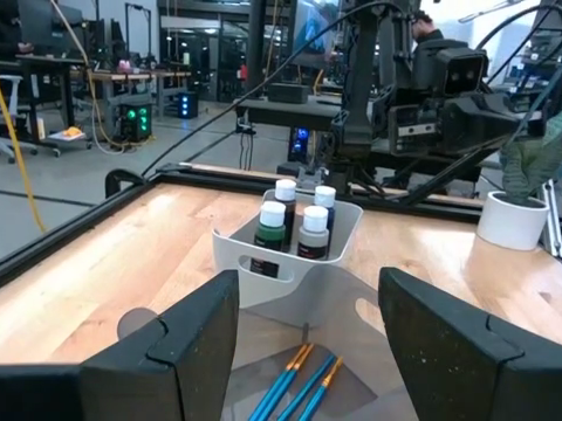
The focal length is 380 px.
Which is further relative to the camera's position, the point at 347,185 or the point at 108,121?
the point at 108,121

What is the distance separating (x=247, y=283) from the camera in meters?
0.370

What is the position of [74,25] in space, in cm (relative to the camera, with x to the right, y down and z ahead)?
(-204.2, -183.1, 367.0)

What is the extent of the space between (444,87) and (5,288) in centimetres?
54.4

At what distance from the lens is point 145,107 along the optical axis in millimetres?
4432

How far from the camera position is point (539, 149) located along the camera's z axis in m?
0.597

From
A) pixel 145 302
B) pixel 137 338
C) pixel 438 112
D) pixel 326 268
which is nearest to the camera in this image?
pixel 137 338

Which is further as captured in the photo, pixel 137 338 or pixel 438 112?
pixel 438 112

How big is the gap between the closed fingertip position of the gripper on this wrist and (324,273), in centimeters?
24.0

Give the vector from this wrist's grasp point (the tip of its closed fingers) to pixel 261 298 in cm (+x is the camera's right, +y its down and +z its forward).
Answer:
(-2.6, 6.6, 25.9)

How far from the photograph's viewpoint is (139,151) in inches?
163.07

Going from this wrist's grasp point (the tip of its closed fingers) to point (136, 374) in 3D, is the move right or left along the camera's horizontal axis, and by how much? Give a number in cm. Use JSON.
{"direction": "left", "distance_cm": 2.5}

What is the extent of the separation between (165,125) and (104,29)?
132.3cm

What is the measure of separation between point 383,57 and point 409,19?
0.223 feet

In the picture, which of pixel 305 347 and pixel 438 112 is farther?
pixel 438 112

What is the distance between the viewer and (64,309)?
37.3cm

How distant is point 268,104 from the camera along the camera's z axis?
1.151m

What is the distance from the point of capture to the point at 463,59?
1.443ft

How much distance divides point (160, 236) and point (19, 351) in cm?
25.2

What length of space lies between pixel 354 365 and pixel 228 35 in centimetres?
507.7

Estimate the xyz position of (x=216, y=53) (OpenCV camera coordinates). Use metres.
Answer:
(-0.838, -2.016, 4.841)

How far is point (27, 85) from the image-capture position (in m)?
3.478

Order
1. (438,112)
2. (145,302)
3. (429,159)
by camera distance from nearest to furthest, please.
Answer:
1. (145,302)
2. (438,112)
3. (429,159)

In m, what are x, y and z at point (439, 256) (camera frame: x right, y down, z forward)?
(0.242, 0.071, 0.584)

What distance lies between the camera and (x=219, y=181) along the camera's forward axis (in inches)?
30.80

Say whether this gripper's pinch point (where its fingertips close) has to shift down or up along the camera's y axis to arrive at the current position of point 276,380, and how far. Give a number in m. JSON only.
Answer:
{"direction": "down", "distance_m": 0.124}

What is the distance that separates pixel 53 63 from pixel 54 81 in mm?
448
